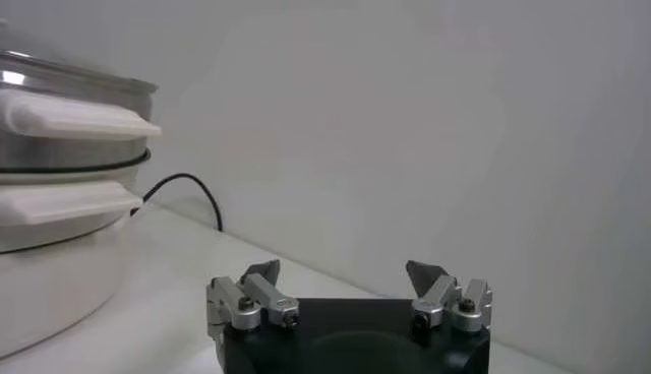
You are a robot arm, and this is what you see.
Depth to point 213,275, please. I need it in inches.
17.0 inches
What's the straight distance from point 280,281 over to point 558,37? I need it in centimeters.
46.3 centimeters
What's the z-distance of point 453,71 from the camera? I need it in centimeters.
43.7 centimeters
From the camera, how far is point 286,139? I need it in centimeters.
53.4 centimeters
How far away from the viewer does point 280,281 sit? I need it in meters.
0.461 meters
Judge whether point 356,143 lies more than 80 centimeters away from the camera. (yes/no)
no
